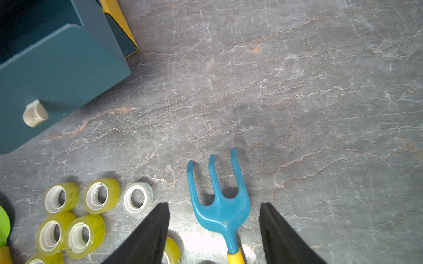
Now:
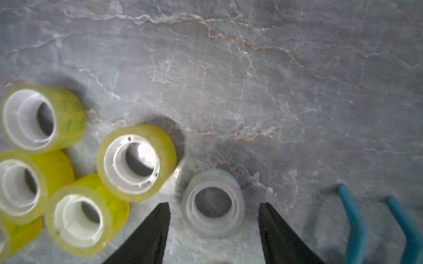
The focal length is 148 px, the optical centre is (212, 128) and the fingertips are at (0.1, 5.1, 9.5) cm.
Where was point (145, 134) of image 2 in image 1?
[102, 181]
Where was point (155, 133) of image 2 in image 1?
[107, 179]
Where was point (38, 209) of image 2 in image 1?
[60, 243]
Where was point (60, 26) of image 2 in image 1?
[65, 157]
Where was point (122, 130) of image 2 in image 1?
[92, 183]
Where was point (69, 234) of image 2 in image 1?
[76, 248]
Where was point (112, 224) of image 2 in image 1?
[94, 233]
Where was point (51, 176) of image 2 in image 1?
[66, 223]
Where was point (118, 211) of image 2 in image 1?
[97, 225]
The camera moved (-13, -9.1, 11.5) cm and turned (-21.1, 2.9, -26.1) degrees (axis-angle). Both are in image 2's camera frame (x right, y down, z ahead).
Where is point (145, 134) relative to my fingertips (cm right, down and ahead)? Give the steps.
In image 1: (102, 181)
Lens distortion: small, but non-square pixels can throw off triangulation
Depth by eye ≈ 8.9 cm
Right of the camera = (x - centre x) × depth / focal length = (145 - 212) × 8.9 / 148 = -4.0 cm
Down from the camera = (y - centre y) × depth / focal length = (134 - 128) × 8.9 / 148 = 0.4 cm
Offset = (right, down, depth) - fingertips = (-4.0, 0.4, 8.9) - (0.1, 5.1, 9.5) = (-4.1, -4.7, -0.6) cm
Between the fingers? no
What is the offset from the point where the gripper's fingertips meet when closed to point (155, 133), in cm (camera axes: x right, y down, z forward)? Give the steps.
In image 1: (107, 179)
Lens distortion: small, but non-square pixels can throw off triangulation
Depth by eye ≈ 9.4 cm
Right of the camera = (x - centre x) × depth / focal length = (155 - 212) × 9.4 / 148 = -3.6 cm
Down from the camera = (y - centre y) × depth / focal length = (133 - 128) × 9.4 / 148 = 0.3 cm
Offset = (right, down, depth) - fingertips = (-3.6, 0.3, 9.4) - (0.1, 5.1, 9.5) = (-3.7, -4.8, -0.1) cm
Between the fingers? no
